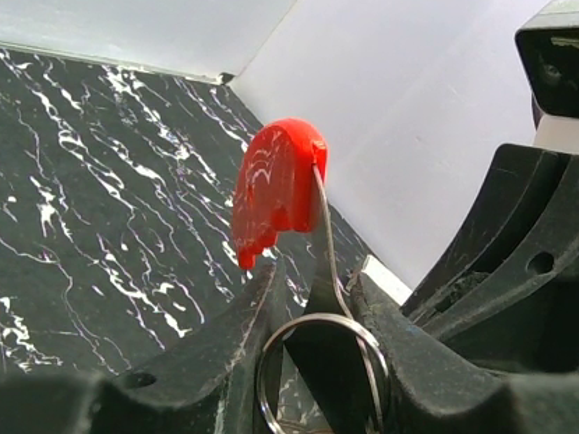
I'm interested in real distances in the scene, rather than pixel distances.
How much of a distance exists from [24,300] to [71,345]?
4.2cm

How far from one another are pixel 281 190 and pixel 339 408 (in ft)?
0.180

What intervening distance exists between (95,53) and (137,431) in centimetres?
69.6

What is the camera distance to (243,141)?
2.516 ft

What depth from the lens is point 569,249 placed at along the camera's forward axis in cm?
16.6

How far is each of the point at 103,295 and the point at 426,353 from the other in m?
0.360

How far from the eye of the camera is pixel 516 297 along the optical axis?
6.52 inches

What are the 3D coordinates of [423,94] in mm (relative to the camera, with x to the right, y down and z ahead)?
(192, -176, 773)

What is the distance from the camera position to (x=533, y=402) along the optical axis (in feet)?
0.107

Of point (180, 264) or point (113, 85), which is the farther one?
point (113, 85)

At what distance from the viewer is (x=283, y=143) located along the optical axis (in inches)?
5.40

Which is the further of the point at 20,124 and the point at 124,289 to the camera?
the point at 20,124

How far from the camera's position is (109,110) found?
23.52 inches

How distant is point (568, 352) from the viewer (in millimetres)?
176

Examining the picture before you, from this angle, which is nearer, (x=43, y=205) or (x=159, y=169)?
(x=43, y=205)

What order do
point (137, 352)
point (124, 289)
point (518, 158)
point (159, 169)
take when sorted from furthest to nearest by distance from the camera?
point (159, 169)
point (124, 289)
point (137, 352)
point (518, 158)

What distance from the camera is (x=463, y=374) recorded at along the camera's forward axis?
0.079m

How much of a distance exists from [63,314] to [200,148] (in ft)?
1.096

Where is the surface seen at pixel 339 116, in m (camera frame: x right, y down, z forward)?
(0.079, -0.155, 0.845)

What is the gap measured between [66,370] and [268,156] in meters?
0.264

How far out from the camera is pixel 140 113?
636 mm

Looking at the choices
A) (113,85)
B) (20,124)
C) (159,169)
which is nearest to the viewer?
(20,124)

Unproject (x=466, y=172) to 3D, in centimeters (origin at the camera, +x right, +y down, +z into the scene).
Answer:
(24.9, -6.3, 75.4)
